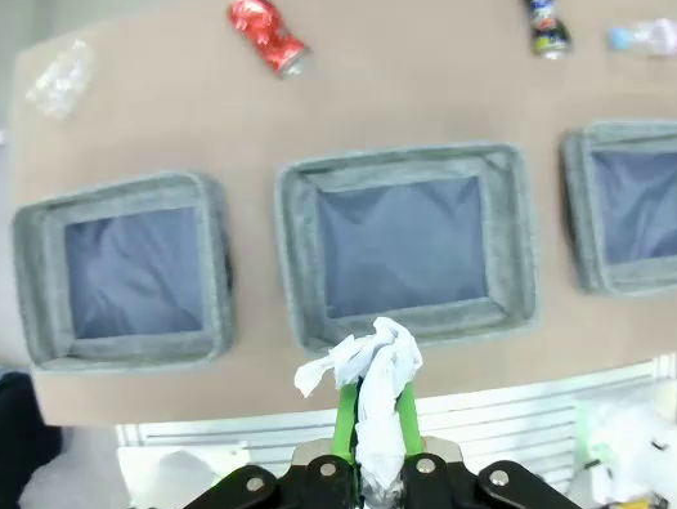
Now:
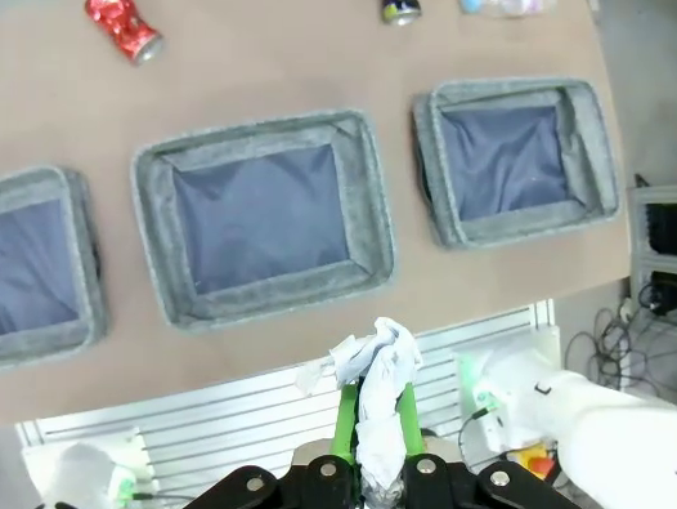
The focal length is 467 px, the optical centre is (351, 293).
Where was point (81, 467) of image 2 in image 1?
[180, 474]
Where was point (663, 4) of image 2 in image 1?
out of view
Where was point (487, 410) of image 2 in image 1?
[599, 461]
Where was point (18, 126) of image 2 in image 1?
[151, 129]
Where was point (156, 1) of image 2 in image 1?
[300, 14]
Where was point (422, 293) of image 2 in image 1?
[557, 338]
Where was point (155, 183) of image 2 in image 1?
[296, 202]
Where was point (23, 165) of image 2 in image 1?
[155, 169]
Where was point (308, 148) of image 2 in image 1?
[455, 179]
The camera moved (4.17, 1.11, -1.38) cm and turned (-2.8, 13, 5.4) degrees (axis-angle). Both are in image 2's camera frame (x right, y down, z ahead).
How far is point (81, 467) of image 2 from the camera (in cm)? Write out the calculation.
Match in image 1: (180, 474)
Lens distortion: too large to triangulate
Estimated depth ≈ 64.7 cm
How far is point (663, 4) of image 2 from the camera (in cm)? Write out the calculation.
Match in image 1: out of view, so can't triangulate
Estimated depth ≈ 172.8 cm
